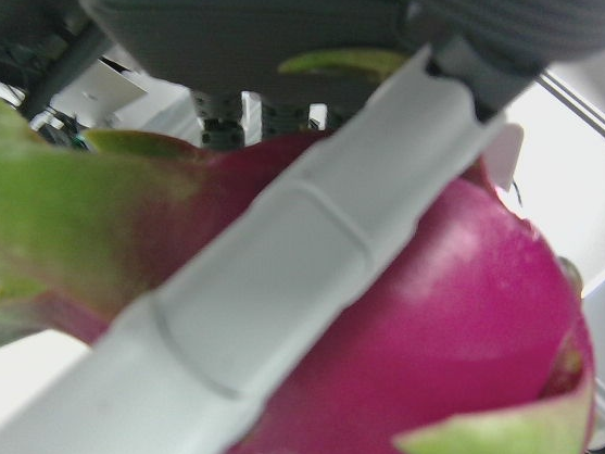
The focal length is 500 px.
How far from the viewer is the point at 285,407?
0.092 metres

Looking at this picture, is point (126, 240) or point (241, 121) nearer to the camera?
point (126, 240)

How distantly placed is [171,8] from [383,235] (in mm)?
58

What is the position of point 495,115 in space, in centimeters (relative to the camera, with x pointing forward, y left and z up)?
(8.7, -3.3, 1.9)

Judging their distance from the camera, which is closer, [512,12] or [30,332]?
[512,12]

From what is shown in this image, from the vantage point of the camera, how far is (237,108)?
0.509 ft

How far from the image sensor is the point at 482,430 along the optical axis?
0.308 feet

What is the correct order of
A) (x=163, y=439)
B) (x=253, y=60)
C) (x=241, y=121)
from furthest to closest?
(x=241, y=121) > (x=253, y=60) > (x=163, y=439)

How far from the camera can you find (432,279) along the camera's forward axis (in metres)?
0.095

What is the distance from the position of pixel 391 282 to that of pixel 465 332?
16mm

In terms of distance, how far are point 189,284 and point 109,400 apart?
0.060 feet

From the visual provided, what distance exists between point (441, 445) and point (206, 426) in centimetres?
4.8

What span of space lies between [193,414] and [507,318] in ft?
0.206

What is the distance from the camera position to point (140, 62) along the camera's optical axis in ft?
0.374

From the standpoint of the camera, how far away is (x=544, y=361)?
0.100 metres

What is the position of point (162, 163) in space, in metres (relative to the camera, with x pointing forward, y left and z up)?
(0.109, 0.031, 0.014)

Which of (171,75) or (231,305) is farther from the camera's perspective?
(171,75)

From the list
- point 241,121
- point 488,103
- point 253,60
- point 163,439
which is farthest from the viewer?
point 241,121

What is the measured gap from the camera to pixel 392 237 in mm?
77

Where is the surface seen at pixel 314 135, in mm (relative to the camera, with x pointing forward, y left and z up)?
(110, -3, 20)

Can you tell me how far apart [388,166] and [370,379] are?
4.0 cm

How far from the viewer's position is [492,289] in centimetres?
9.7

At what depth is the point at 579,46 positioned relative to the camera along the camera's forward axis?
0.080m
